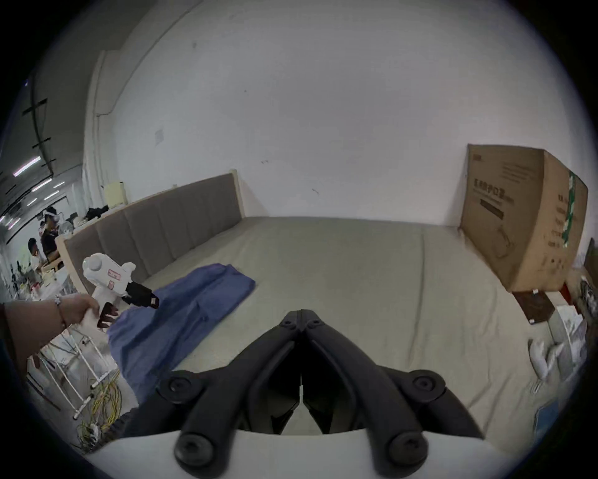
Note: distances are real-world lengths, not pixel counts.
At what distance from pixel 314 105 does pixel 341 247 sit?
80.3 centimetres

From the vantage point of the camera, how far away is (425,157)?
28.45 inches

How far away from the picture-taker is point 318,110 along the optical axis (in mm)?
821

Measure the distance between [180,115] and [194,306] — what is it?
5.564 ft

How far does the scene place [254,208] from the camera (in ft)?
4.188

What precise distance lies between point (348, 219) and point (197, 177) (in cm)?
131.9

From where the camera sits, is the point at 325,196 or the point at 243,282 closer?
the point at 243,282

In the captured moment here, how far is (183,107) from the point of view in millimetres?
1082

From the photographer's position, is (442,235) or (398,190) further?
(398,190)

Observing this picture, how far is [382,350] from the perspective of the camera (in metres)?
0.302

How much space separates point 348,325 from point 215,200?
103.6cm

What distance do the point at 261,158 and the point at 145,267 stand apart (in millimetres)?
939

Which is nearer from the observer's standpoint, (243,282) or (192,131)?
(243,282)

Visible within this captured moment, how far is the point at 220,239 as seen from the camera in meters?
0.962

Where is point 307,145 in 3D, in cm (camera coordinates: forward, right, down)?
(94.2, 4.9, -55.0)

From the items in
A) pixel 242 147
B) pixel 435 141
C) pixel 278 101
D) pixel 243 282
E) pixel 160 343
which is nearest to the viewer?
pixel 160 343

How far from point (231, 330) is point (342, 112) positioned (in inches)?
42.59

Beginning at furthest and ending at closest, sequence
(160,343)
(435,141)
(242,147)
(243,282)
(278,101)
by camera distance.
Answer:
(242,147) > (278,101) > (435,141) > (243,282) > (160,343)

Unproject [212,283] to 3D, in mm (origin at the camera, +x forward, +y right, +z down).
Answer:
(559, -303, 153)

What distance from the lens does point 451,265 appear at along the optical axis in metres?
0.494

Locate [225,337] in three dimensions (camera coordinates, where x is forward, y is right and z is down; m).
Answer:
(0.371, -0.181, 0.242)

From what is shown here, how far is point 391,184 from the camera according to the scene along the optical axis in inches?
34.12

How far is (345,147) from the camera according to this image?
2.861 feet
